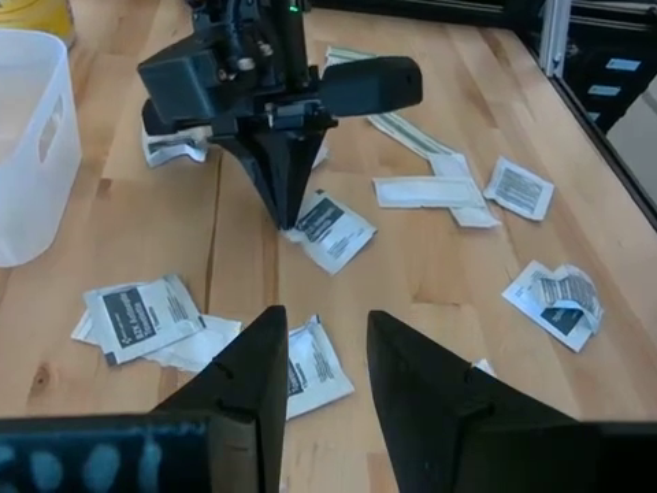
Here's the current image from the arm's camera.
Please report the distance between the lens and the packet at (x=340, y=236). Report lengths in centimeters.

32.3 cm.

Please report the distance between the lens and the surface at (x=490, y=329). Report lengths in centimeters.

29.7 cm.

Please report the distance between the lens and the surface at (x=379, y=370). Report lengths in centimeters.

9.6 cm.

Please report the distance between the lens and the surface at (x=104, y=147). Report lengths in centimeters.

33.6 cm.

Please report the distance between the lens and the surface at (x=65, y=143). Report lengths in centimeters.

28.4 cm.

